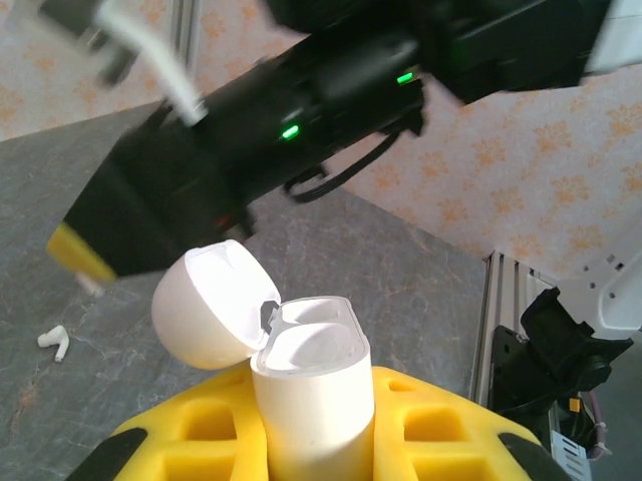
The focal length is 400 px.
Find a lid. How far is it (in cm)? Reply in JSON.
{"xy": [209, 306], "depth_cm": 6.0}
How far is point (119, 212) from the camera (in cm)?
17.0
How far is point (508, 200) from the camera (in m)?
0.69
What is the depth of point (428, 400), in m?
0.07
